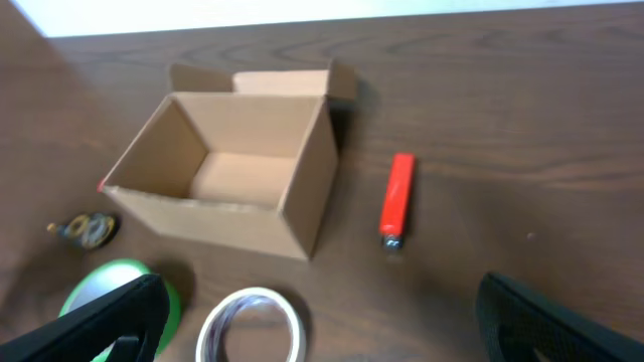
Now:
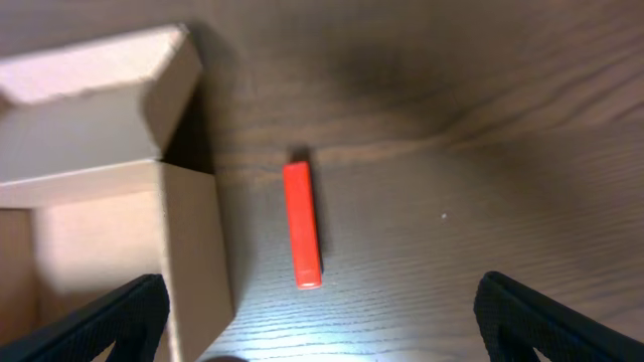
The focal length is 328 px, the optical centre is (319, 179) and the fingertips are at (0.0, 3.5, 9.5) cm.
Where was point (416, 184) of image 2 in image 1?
[505, 203]
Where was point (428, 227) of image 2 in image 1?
[511, 239]
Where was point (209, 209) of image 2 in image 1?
[329, 169]
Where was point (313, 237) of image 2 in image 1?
[404, 206]
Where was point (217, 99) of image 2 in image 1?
[358, 119]
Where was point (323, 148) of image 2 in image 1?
[428, 161]
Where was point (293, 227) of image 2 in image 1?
[390, 191]
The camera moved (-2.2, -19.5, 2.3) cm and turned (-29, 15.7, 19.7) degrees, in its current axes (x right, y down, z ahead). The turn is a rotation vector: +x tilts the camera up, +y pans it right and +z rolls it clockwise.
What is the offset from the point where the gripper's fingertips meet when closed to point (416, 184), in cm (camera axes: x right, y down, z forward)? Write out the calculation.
In image 1: (505, 203)
Lens distortion: small
Without the rotation = (505, 203) rotated by (29, -15.7, -19.7) degrees = (385, -17)
Shift in y = -17 - 184 = -201 px
Pixels from centre = -17 - 179 = -196 px
Depth = (focal length × move down - pixels from centre × move ahead) / shift = (328 × (-19.5) - (-196) × 2.3) / (-201) = (-6396 - (-450.8)) / (-201) = -5945.2 / (-201) = 29.6 cm
Right of the camera = (x - centre x) × depth / focal length = (416 - 319) × 29.6 / 328 = 8.8 cm
Down from the camera = (y - centre y) × depth / focal length = (184 - 179) × 29.6 / 328 = 0.5 cm
From the fingertips = (right, down, depth) - fingertips = (8.8, 0.5, 29.6) - (0.0, 3.5, 9.5) = (8.8, -3.0, 20.1) cm
Between the fingers? no
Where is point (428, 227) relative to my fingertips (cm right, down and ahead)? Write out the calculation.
In image 1: (511, 239)
Lens distortion: small
Without the rotation = (511, 239) rotated by (29, -15.7, -19.7) degrees = (395, 21)
Shift in y = 21 - 227 = -206 px
Pixels from centre = 21 - 179 = -158 px
Depth = (focal length × move down - pixels from centre × move ahead) / shift = (328 × (-19.5) - (-158) × 2.3) / (-206) = (-6396 - (-363.4)) / (-206) = -6032.6 / (-206) = 29.3 cm
Right of the camera = (x - centre x) × depth / focal length = (428 - 319) × 29.3 / 328 = 9.7 cm
Down from the camera = (y - centre y) × depth / focal length = (227 - 179) × 29.3 / 328 = 4.3 cm
From the fingertips = (right, down, depth) - fingertips = (9.7, 4.3, 29.3) - (0.0, 3.5, 9.5) = (9.7, 0.8, 19.8) cm
Between the fingers? no
